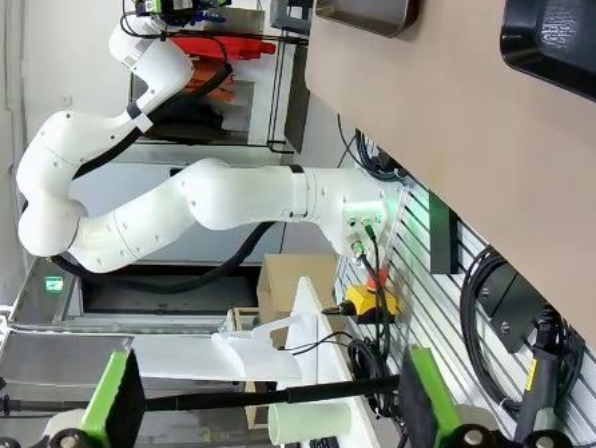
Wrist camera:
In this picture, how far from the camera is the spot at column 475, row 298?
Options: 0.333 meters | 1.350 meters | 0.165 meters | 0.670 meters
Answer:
0.670 meters
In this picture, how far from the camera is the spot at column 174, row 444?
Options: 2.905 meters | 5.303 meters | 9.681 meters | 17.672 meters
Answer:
2.905 meters
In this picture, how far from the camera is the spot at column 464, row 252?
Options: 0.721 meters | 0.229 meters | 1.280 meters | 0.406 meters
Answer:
0.721 meters
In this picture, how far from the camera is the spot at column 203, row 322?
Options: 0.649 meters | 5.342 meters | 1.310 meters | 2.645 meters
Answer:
5.342 meters
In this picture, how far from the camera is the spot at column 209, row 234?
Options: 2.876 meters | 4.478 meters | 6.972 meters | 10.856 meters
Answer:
4.478 meters
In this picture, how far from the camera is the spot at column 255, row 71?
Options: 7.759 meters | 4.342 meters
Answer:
4.342 meters
